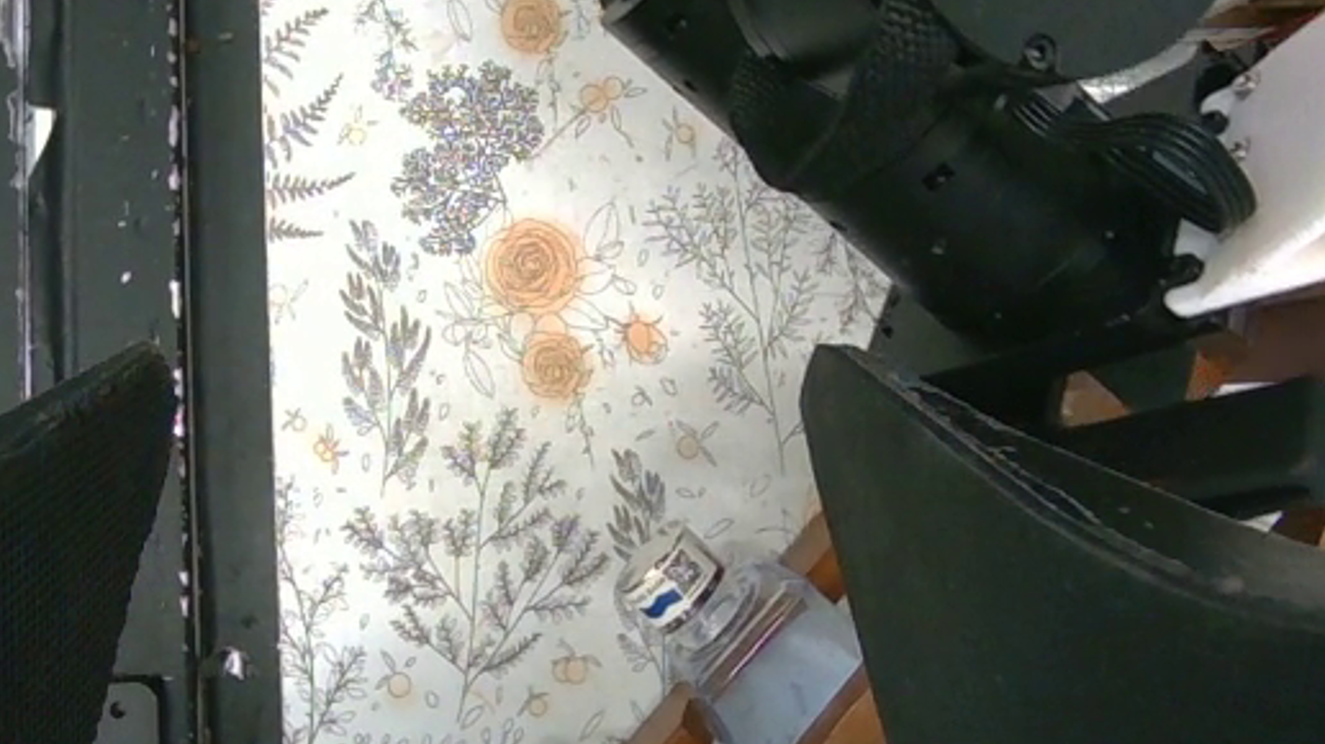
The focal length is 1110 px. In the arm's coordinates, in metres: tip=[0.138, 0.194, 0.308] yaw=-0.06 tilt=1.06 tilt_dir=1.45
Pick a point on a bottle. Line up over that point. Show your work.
Bottle: at (756, 640)
Where the gripper would land: (425, 421)
Gap right in the image ≈ 0.108 m
Gap up in the image ≈ -0.073 m
Image right, in the arm's axes = (cos(yaw), sin(yaw)) = (cos(-0.06), sin(-0.06)) = (0.998, -0.060)
Image up, in the arm's axes = (-sin(yaw), cos(yaw)) = (0.060, 0.998)
Move = gap right · image right + gap up · image up = 0.108 · (0.998, -0.060) + (-0.073) · (0.060, 0.998) = (0.103, -0.079) m
New position = tip + move = (0.138, 0.194) + (0.103, -0.079) = (0.241, 0.115) m
Length of the move = √(0.103² + (-0.079)²) = 0.130 m
Lined up to begin with (within 0.02 m)? 0.130 ≥ 0.02, so no
